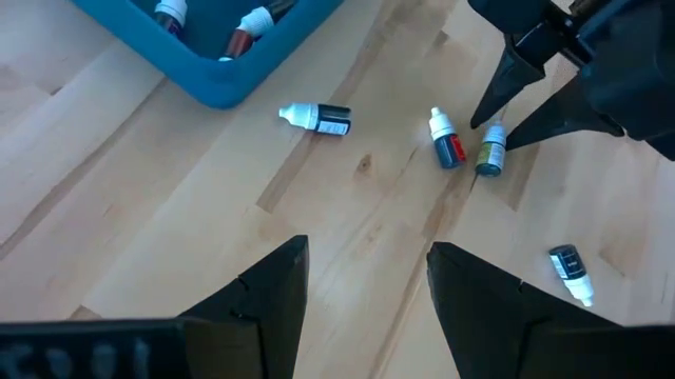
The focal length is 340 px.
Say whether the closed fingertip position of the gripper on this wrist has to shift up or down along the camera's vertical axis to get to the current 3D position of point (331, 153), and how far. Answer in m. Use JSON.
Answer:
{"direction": "up", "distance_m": 0.047}

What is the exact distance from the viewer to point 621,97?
169 millimetres

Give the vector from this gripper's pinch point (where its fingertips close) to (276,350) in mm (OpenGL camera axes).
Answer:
(-23, -13, 40)

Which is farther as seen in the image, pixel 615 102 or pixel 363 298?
pixel 363 298

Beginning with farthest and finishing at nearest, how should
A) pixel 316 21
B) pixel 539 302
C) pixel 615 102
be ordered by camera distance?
pixel 316 21 → pixel 615 102 → pixel 539 302

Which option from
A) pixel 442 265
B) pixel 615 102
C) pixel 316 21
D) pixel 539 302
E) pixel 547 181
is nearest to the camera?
pixel 539 302

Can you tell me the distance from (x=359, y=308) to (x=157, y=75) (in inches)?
7.88

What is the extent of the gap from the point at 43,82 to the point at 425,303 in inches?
10.84

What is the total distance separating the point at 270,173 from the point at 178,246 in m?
0.071

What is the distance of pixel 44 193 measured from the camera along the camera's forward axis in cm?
18.6

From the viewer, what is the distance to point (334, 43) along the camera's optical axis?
0.870ft

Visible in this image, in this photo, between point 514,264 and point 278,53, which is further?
point 514,264

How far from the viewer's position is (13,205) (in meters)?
0.180

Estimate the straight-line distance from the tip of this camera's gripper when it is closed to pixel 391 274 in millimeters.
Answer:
132

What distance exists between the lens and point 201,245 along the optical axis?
0.665ft

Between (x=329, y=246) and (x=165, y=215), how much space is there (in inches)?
4.02

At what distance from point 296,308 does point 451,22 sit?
0.310 meters

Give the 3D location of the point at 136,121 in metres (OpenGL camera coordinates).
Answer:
(-0.125, 0.044, -0.209)

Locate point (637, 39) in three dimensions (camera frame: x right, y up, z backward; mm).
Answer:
(150, 78, -171)

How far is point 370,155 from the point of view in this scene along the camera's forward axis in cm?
25.1

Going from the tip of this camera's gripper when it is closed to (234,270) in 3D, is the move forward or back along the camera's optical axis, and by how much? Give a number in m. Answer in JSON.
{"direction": "forward", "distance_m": 0.095}

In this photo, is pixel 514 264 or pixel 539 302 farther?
pixel 514 264

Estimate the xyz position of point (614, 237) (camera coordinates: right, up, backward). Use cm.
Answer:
(24.6, -4.0, -30.3)

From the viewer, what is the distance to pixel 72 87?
0.202 metres

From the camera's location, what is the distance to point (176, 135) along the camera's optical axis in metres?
0.214

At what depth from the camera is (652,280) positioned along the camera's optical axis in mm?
304

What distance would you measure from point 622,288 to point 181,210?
35.7 cm
